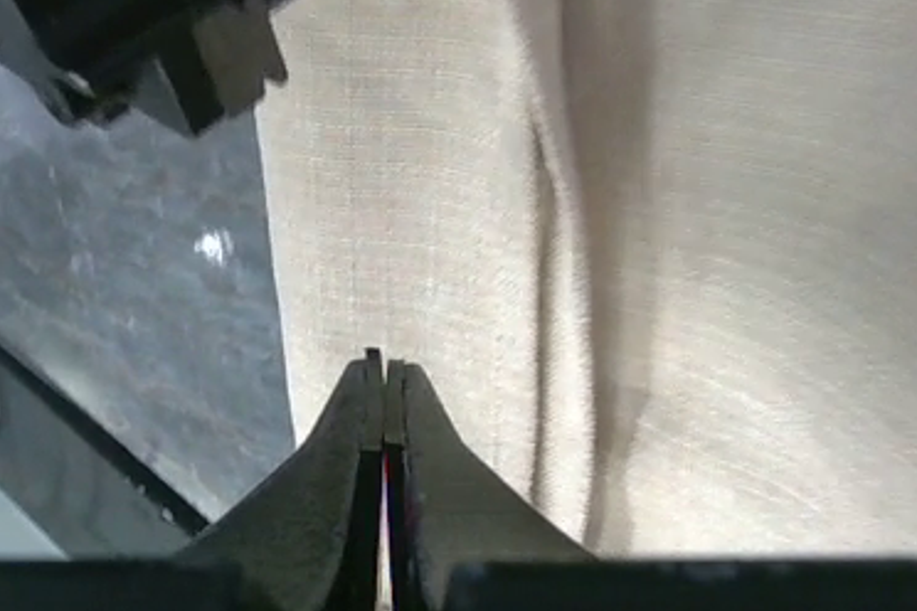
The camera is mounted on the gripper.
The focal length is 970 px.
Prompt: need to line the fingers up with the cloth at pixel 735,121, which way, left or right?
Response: In the photo, the cloth at pixel 735,121 is found to the right of the gripper.

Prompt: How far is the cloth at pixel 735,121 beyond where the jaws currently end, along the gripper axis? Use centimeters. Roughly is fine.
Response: The along-axis distance from the fingertips to the cloth at pixel 735,121 works out to 4cm.

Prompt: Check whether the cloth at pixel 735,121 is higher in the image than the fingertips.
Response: Yes.

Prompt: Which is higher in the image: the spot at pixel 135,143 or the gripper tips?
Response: In the image, the spot at pixel 135,143 appears higher than the gripper tips.

